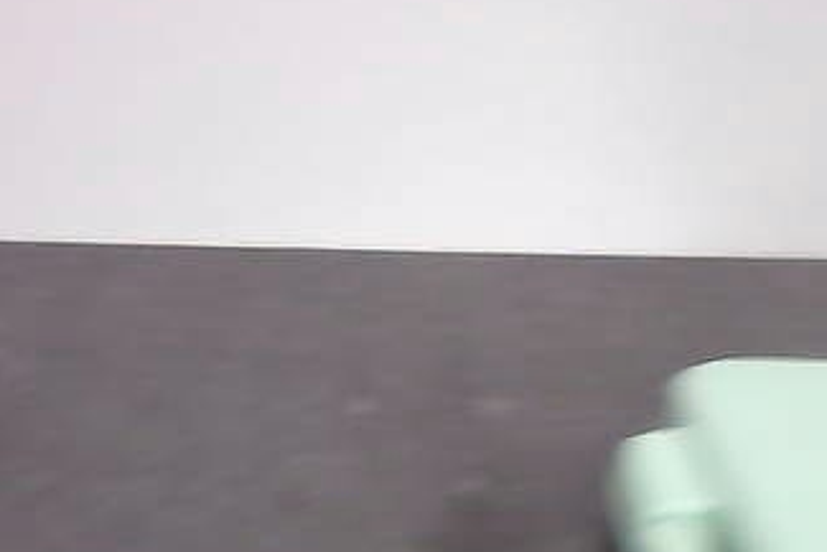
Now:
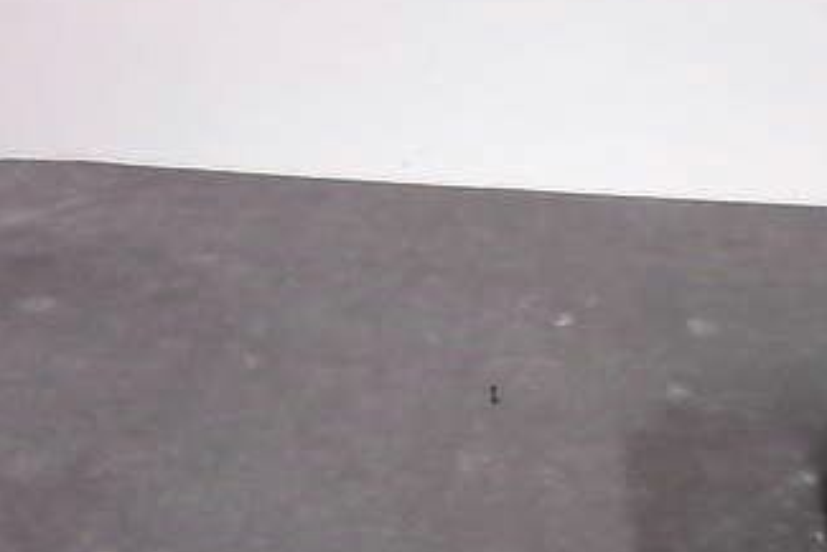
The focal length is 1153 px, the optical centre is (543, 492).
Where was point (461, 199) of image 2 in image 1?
[254, 266]
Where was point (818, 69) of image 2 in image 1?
[594, 133]
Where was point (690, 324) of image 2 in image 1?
[483, 404]
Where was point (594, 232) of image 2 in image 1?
[388, 301]
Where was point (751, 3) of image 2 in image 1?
[527, 72]
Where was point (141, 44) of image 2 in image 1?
out of view
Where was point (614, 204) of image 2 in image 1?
[408, 266]
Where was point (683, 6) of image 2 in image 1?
[462, 75]
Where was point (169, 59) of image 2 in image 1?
out of view
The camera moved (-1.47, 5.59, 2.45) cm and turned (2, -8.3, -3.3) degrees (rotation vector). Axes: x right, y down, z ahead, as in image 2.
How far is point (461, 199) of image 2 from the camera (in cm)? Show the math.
Match in image 1: (254, 266)
Lens distortion: small
With the camera's turn undone = (254, 266) rotated by (-2, 8.3, 3.3) degrees = (439, 302)
Shift in y = 302 - 199 = 103 px
Pixels from centre = 302 - 492 = -190 px
Depth = (focal length * move down - pixels from centre * move ahead) / shift = (1153 * 5.59 - (-190) * 2.45) / 103 = (6445.27 - (-465.5)) / 103 = 6910.77 / 103 = 67.1 cm
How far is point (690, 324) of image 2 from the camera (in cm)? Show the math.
Match in image 1: (483, 404)
Lens distortion: small
With the camera's turn undone = (483, 404) rotated by (-2, 8.3, 3.3) degrees = (654, 446)
Shift in y = 446 - 324 = 122 px
Pixels from centre = 446 - 492 = -46 px
Depth = (focal length * move down - pixels from centre * move ahead) / shift = (1153 * 5.59 - (-46) * 2.45) / 122 = (6445.27 - (-112.7)) / 122 = 6557.97 / 122 = 53.8 cm
